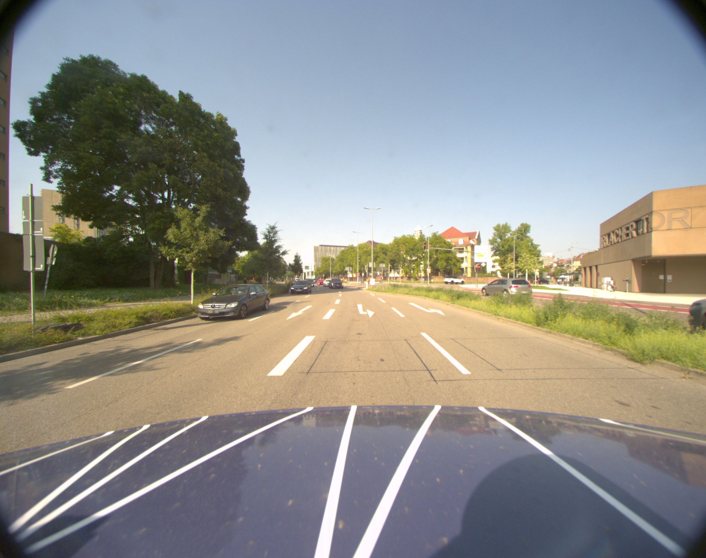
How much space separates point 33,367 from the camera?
5.24 metres

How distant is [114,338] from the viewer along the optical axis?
744cm

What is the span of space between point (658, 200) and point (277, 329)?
27.2 meters

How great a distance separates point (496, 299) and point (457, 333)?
5.49 m

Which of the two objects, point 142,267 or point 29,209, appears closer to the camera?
point 29,209

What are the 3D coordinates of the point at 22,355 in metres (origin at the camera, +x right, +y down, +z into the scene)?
(-7.55, 1.69, 5.65)

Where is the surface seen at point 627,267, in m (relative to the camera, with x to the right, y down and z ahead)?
(23.90, -1.20, 21.67)

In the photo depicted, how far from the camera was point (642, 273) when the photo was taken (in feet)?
68.1

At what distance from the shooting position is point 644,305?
13.6m

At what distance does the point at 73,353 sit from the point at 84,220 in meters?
28.4

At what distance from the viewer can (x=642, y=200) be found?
63.2ft

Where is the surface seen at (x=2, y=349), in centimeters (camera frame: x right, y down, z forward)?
(-759, 146, 536)

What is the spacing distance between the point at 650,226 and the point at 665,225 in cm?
70

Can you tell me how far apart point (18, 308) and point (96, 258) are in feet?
66.5

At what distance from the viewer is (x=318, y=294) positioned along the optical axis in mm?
25310

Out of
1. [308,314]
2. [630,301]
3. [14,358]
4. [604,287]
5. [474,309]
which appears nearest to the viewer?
[14,358]

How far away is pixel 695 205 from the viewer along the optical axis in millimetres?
16858

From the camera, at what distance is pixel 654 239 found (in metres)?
17.9

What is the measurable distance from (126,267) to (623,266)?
5054cm

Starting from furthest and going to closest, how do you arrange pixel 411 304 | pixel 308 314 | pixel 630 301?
1. pixel 630 301
2. pixel 411 304
3. pixel 308 314

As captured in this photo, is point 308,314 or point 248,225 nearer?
point 308,314

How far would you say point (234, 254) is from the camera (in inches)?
1205
